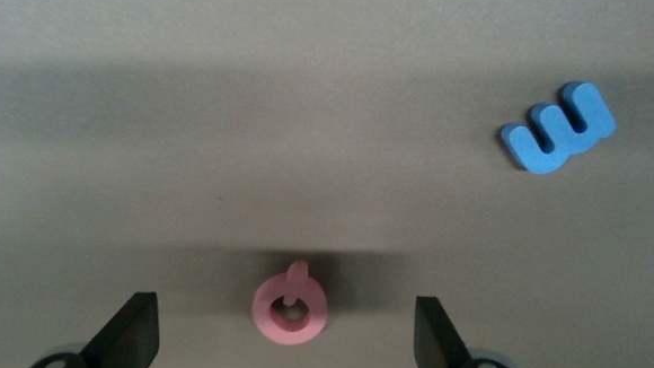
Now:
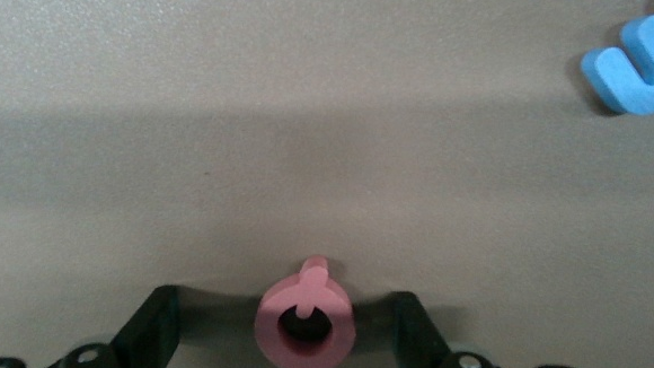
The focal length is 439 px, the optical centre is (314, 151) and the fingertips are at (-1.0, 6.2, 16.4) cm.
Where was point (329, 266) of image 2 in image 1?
[309, 268]
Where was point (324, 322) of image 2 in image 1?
[304, 308]
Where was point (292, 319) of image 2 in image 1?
[280, 306]
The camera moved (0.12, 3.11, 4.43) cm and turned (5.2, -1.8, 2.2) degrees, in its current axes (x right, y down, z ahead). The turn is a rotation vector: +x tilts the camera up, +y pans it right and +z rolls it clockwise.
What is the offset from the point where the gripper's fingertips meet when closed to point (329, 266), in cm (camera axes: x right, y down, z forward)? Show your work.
Same point in image 1: (309, 268)
Lens distortion: small
With the camera's turn undone = (309, 268) rotated by (-5.2, 1.8, -2.2) degrees = (328, 312)
Shift in y = 312 - 266 = 46 px
Pixels from centre = 312 - 151 = 161 px
Depth = (focal length · move down - pixels from centre · move ahead) / shift = (439 · 3.11 - 161 · 4.43) / 46 = (1365.29 - 713.23) / 46 = 652.06 / 46 = 14.2 cm
Right of the camera = (x - centre x) · depth / focal length = (329 - 314) · 14.2 / 439 = 0.5 cm
Down from the camera = (y - centre y) · depth / focal length = (266 - 151) · 14.2 / 439 = 3.7 cm
From the fingertips = (right, down, depth) - fingertips = (0.5, 3.7, 14.2) - (-1.0, 6.2, 16.4) = (1.5, -2.5, -2.2) cm
If I closed now, would that point be between the fingertips? no
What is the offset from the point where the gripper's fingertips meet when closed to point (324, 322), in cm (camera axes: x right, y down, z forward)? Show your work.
Same point in image 1: (304, 308)
Lens distortion: small
With the camera's turn undone = (304, 308) rotated by (-5.2, 1.8, -2.2) degrees = (325, 355)
Shift in y = 355 - 322 = 33 px
Pixels from centre = 355 - 151 = 204 px
Depth = (focal length · move down - pixels from centre · move ahead) / shift = (439 · 3.11 - 204 · 4.43) / 33 = (1365.29 - 903.72) / 33 = 461.57 / 33 = 14.0 cm
Right of the camera = (x - centre x) · depth / focal length = (324 - 314) · 14.0 / 439 = 0.3 cm
Down from the camera = (y - centre y) · depth / focal length = (322 - 151) · 14.0 / 439 = 5.5 cm
From the fingertips = (right, down, depth) - fingertips = (0.3, 5.5, 14.0) - (-1.0, 6.2, 16.4) = (1.3, -0.7, -2.4) cm
If I closed now, would that point be between the fingertips? yes
